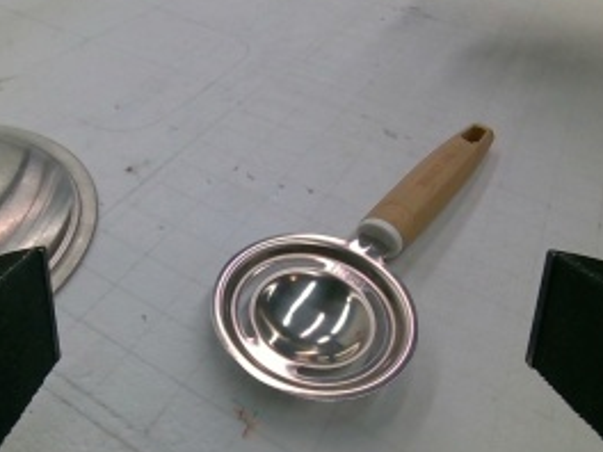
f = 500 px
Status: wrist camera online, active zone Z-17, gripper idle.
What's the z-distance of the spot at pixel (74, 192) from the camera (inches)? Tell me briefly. Roughly 8.4 inches.
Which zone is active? Z-17
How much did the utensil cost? Can't tell from the photo.
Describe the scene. A shiny metal utensil with a round bowl and a wood-coloured handle lies on a pale, scuffed surface marked with faint grid lines. Part of another round metal object shows at the left edge. Two dark gripper fingers are visible at the lower left and lower right.
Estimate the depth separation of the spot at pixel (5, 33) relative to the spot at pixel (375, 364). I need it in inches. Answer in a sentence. The gap is 6.0 inches.
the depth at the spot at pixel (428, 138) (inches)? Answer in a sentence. The camera is 11.6 inches from the spot at pixel (428, 138).
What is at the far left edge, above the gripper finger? Part of a round metal object.
